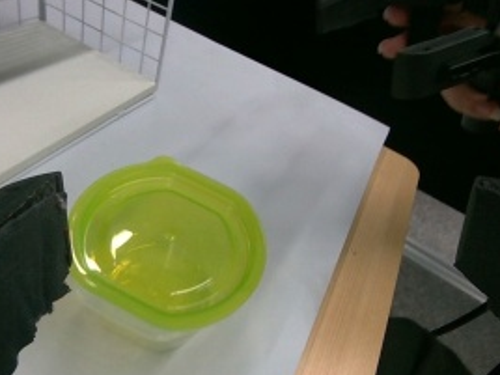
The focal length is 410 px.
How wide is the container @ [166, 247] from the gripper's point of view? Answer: 10 centimeters
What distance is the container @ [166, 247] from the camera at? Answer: 22 centimeters
